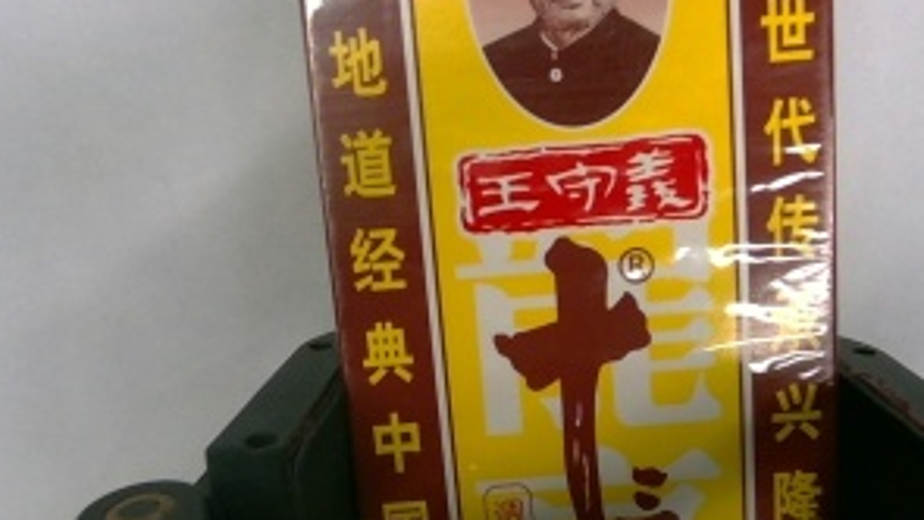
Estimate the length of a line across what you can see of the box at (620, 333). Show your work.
Actual size ~ 5.2 cm
Edges: (342, 336), (831, 332)
Size in pixels = sqrt((831 - 342)**2 + (336 - 332)**2) = 489 px
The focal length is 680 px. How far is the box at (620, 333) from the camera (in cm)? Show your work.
Distance from the camera = focal length * actual size / size in pixels = 680 * 5.2 / 489 = 7.2 cm
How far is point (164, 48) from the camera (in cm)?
10.0
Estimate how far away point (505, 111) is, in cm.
6.9
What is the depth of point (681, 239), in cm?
7.0
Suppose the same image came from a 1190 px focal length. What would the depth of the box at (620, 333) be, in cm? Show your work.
Distance from the camera = focal length * actual size / size in pixels = 1190 * 5.2 / 489 = 12.7 cm
